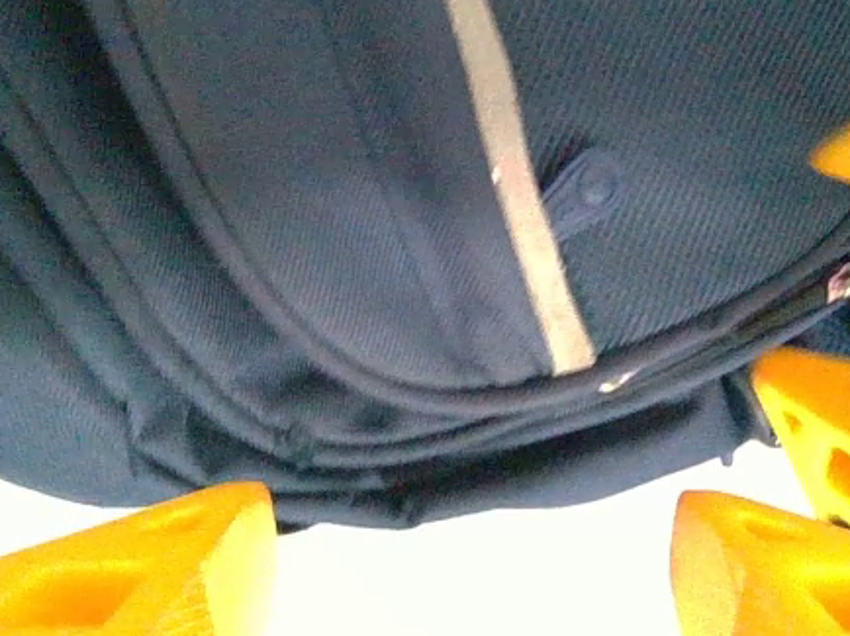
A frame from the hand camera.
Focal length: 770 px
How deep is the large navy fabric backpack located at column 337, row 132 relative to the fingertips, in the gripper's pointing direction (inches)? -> Looks like 2.2 inches.
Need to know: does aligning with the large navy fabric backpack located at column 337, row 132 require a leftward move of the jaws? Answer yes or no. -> Yes
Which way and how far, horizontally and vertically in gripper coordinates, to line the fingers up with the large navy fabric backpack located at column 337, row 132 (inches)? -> You'd move 0.9 inches left and 1.2 inches up.
